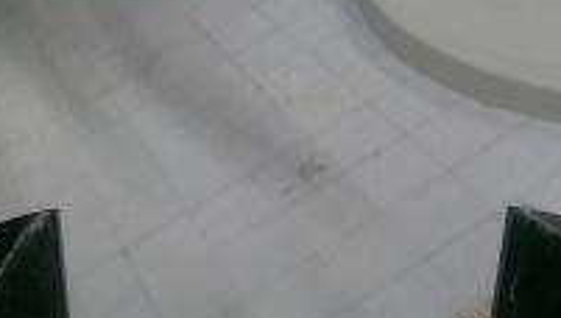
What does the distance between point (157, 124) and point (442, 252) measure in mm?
113

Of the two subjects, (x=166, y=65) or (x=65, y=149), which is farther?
(x=166, y=65)

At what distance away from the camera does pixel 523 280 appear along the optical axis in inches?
3.74

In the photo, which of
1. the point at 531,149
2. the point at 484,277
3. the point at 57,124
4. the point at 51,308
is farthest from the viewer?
the point at 57,124

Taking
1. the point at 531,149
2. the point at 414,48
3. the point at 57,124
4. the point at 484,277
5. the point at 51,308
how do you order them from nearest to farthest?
the point at 51,308 → the point at 484,277 → the point at 531,149 → the point at 414,48 → the point at 57,124

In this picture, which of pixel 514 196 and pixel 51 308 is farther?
pixel 514 196

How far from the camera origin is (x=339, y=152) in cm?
19.8

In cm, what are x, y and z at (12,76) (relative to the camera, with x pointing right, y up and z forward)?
(-12.0, 3.7, 26.6)

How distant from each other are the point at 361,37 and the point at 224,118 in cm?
5.9

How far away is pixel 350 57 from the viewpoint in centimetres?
22.7

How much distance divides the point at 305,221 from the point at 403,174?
0.108ft

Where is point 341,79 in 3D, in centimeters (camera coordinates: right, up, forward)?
(2.1, 2.7, 22.0)

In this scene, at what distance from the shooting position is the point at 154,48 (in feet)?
0.841

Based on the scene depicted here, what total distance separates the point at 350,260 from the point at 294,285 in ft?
0.056

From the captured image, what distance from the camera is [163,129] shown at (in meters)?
0.222

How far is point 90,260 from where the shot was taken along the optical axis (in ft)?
0.618

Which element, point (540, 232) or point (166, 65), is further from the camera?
point (166, 65)

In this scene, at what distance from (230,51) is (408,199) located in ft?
0.331

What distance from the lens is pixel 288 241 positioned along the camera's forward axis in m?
0.179

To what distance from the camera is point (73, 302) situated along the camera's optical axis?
0.179 metres

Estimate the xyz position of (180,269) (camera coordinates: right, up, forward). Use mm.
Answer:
(-31, -33, 180)

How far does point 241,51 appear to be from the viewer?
243 millimetres

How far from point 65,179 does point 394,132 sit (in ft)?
0.381
